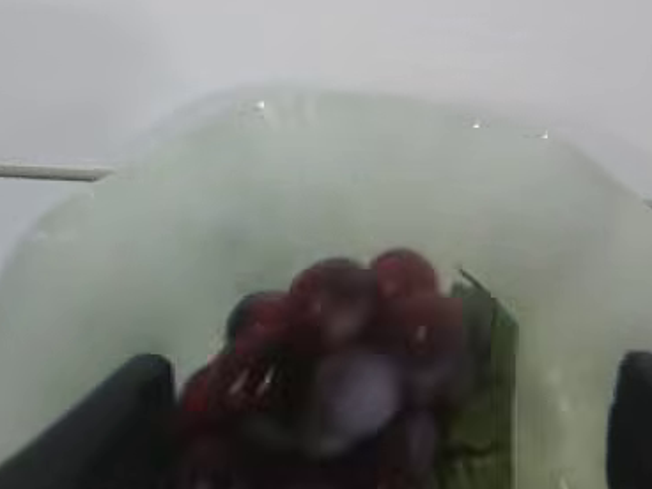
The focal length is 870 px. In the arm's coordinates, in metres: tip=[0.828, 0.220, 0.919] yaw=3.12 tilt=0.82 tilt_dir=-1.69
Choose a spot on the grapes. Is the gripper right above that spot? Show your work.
Grapes: at (342, 388)
Going straight down, the gripper lands at: (352, 484)
Offset right in the image ~ -0.003 m
Offset up in the image ~ 0.016 m
Image right, in the arm's axes = (cos(yaw), sin(yaw)) = (cos(3.12), sin(3.12)) = (-1.000, 0.022)
Image up, in the arm's axes = (-sin(yaw), cos(yaw)) = (-0.022, -1.000)
Move = offset right * image right + offset up * image up = -0.003 * (-1.000, 0.022) + 0.016 * (-0.022, -1.000) = (0.003, -0.016) m
New position = tip + move = (0.828, 0.220) + (0.003, -0.016) = (0.831, 0.204) m
Length of the move = sqrt(0.003**2 + (-0.016)**2) = 0.016 m
Lined up (within 0.02 m)? 0.016 < 0.02, so yes
